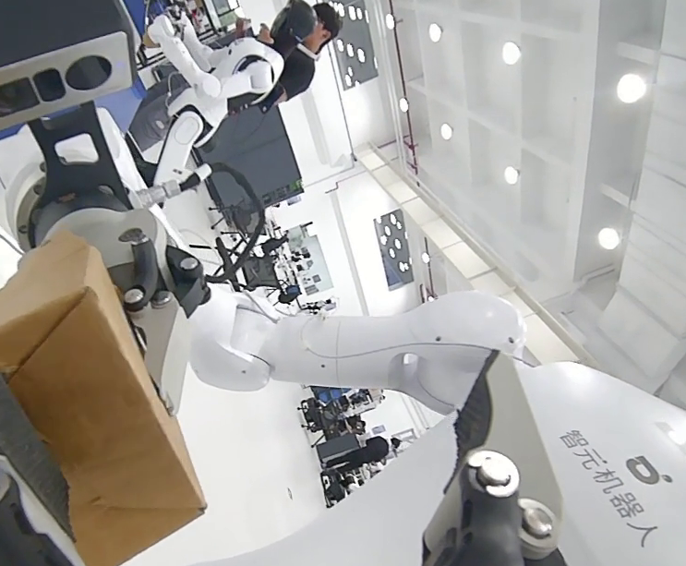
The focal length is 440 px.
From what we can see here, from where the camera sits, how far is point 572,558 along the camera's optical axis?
0.251m

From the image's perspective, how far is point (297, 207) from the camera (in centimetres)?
670.0

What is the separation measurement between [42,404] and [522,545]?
0.110 m

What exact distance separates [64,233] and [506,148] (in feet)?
20.143

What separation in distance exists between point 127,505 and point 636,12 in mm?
5119

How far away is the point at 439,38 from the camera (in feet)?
20.274

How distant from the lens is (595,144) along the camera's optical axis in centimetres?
457.1

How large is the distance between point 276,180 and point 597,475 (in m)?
5.520

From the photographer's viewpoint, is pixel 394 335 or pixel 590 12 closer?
pixel 394 335

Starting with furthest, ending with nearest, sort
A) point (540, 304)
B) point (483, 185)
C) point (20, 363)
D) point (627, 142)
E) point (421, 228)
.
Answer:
point (421, 228), point (483, 185), point (540, 304), point (627, 142), point (20, 363)

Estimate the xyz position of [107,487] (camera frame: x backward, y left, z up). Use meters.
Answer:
(-0.110, 0.066, -0.058)

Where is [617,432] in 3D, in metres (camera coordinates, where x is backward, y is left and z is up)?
(-0.302, -0.179, -0.097)

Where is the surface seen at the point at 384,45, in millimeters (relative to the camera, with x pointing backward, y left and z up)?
(-7106, -589, 3493)

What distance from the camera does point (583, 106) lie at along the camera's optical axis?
450.8 cm

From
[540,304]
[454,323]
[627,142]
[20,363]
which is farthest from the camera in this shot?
[540,304]

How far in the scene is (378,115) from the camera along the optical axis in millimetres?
7349

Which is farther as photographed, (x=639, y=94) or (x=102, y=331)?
(x=639, y=94)

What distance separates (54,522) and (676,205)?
498.8cm

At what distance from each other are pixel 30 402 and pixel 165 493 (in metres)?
0.047

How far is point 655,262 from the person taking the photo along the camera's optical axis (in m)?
4.479

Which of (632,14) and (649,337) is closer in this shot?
(632,14)

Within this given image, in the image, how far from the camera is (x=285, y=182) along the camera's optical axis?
18.338 ft

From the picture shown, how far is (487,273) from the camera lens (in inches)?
256.79
